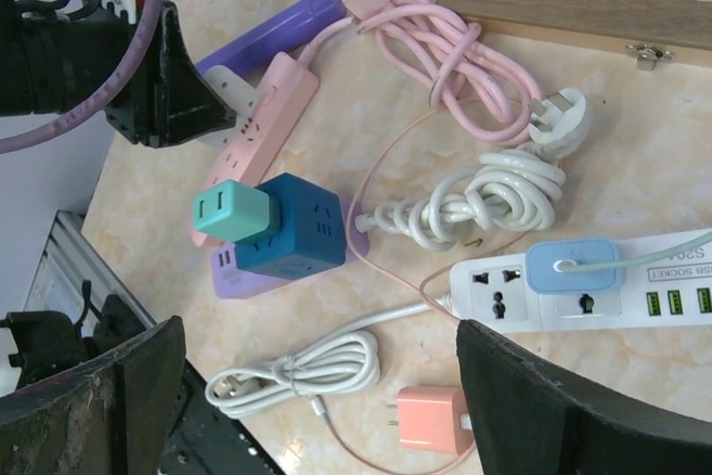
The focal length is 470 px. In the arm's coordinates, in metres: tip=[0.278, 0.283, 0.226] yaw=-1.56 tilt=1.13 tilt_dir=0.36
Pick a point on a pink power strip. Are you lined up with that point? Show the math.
Pink power strip: at (289, 84)
Spot straight below the gripper: (502, 331)
Error right in the picture: about -0.164 m
Error up in the picture: about 0.216 m
Picture right, in the arm's axes = (cos(yaw), sin(yaw)) = (cos(-1.56), sin(-1.56)) = (0.011, -1.000)
Picture up, in the arm's axes = (-sin(yaw), cos(yaw)) = (1.000, 0.011)
Move = error right * picture right + error up * picture up = -0.164 * (0.011, -1.000) + 0.216 * (1.000, 0.011) = (0.214, 0.166) m
Goal = tip + move = (0.278, 0.283) + (0.214, 0.166) = (0.492, 0.449) m
Length of the move = sqrt(0.214^2 + 0.166^2) = 0.271 m
Lined up (within 0.02 m)? 0.271 >= 0.02, so no
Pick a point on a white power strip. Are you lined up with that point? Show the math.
White power strip: at (701, 287)
Spot straight below the gripper: (502, 331)
Error right in the picture: about 0.109 m
Error up in the picture: about 0.022 m
Picture right, in the arm's axes = (cos(yaw), sin(yaw)) = (cos(-1.56), sin(-1.56)) = (0.011, -1.000)
Picture up, in the arm's axes = (-sin(yaw), cos(yaw)) = (1.000, 0.011)
Move = error right * picture right + error up * picture up = 0.109 * (0.011, -1.000) + 0.022 * (1.000, 0.011) = (0.023, -0.109) m
Goal = tip + move = (0.278, 0.283) + (0.023, -0.109) = (0.301, 0.174) m
Length of the move = sqrt(0.023^2 + (-0.109)^2) = 0.111 m
Lined up (within 0.02 m)? 0.111 >= 0.02, so no
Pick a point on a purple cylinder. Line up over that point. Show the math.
Purple cylinder: at (289, 29)
Spot straight below the gripper: (502, 331)
Error right in the picture: about -0.164 m
Error up in the picture: about 0.269 m
Picture right, in the arm's axes = (cos(yaw), sin(yaw)) = (cos(-1.56), sin(-1.56)) = (0.011, -1.000)
Picture up, in the arm's axes = (-sin(yaw), cos(yaw)) = (1.000, 0.011)
Move = error right * picture right + error up * picture up = -0.164 * (0.011, -1.000) + 0.269 * (1.000, 0.011) = (0.267, 0.167) m
Goal = tip + move = (0.278, 0.283) + (0.267, 0.167) = (0.545, 0.450) m
Length of the move = sqrt(0.267^2 + 0.167^2) = 0.315 m
Lined up before the move (within 0.02 m)? 0.315 >= 0.02, so no
